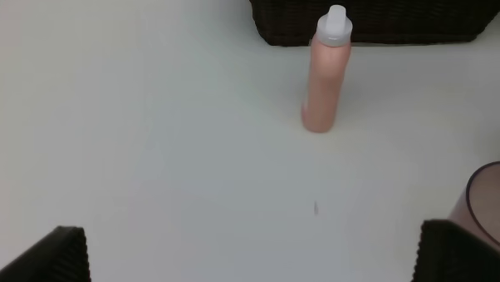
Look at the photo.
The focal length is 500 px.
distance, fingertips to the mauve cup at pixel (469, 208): 21.9 centimetres.
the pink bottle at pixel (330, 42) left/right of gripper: Right.
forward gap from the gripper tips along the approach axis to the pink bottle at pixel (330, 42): 28.1 centimetres.
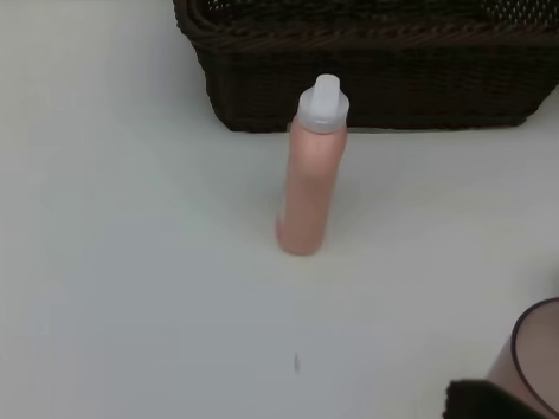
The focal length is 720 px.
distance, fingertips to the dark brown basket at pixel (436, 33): 39.8 centimetres.
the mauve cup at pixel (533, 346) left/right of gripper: Right.
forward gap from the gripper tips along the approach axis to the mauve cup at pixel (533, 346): 17.4 centimetres.
